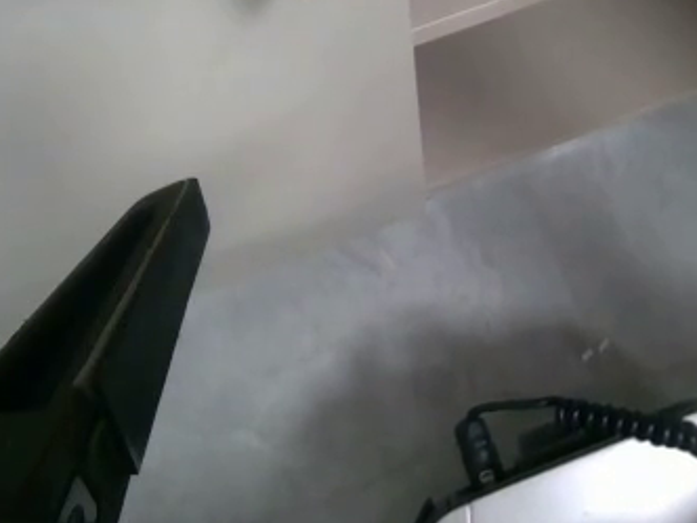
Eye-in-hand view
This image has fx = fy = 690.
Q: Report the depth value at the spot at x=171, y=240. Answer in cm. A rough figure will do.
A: I'd estimate 13 centimeters.
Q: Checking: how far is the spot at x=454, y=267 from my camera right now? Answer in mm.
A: Close to 738 millimeters.
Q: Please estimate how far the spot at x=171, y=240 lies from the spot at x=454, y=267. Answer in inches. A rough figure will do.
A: Close to 25 inches.
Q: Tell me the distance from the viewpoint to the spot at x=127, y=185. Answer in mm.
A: Maybe 347 millimeters.
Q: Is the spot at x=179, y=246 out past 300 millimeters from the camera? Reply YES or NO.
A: NO
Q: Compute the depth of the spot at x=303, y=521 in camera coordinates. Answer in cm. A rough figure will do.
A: Depth: 72 centimeters.
